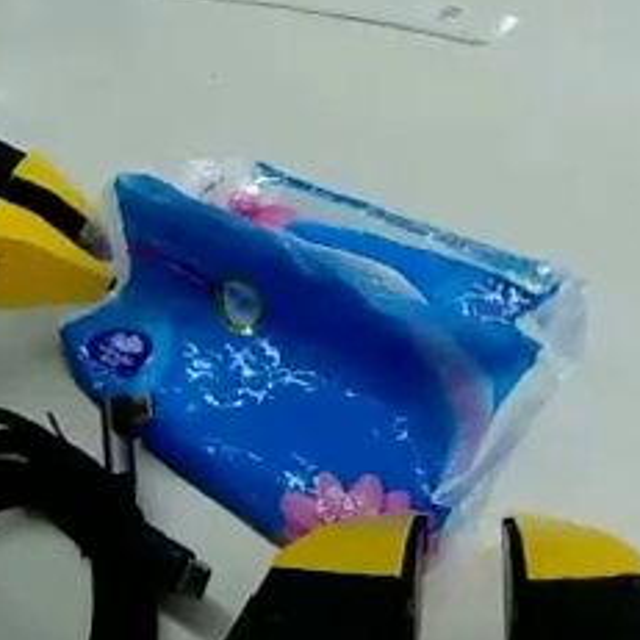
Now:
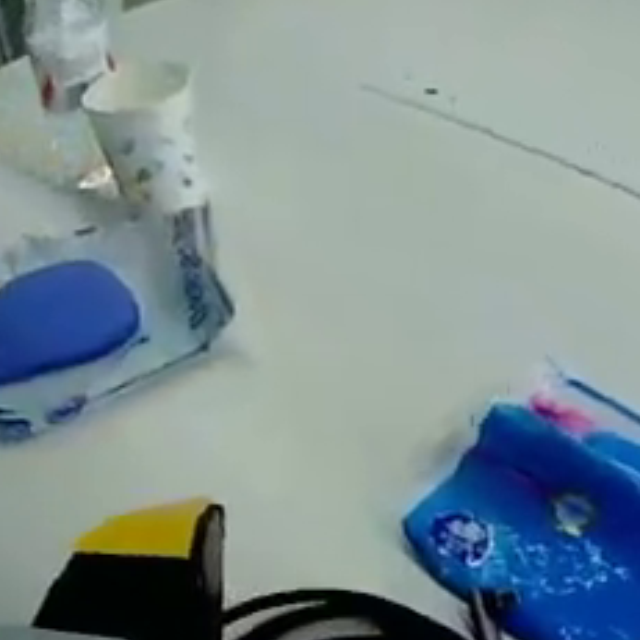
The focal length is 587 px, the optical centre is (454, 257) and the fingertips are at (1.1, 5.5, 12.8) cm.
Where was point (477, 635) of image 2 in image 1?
[106, 458]
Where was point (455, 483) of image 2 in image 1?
[125, 294]
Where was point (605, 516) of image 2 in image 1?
[275, 305]
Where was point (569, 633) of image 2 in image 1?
[225, 455]
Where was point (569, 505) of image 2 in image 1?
[235, 297]
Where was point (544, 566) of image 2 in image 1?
[211, 377]
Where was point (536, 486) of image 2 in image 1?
[203, 282]
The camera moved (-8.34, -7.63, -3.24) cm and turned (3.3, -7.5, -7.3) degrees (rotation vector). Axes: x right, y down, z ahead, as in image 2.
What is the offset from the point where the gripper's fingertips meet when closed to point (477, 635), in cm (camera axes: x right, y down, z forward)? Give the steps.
Match in image 1: (106, 458)
Lens distortion: too large to triangulate
Depth: about 16.2 cm
Right of the camera: about 0.8 cm
Down from the camera: about 12.3 cm
Offset = (right, down, depth) - fingertips = (0.8, 12.3, 16.2) - (1.1, 5.5, 12.8) = (-0.3, 6.8, 3.4) cm
Between the fingers? no
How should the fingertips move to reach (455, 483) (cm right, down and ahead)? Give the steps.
Match in image 1: (125, 294)
Lens distortion: too large to triangulate
Depth: about 20.9 cm
Right of the camera: about 0.1 cm
Down from the camera: about 8.5 cm
Offset = (right, down, depth) - fingertips = (0.1, 8.5, 20.9) - (1.1, 5.5, 12.8) = (-1.0, 3.0, 8.1) cm
Between the fingers? no
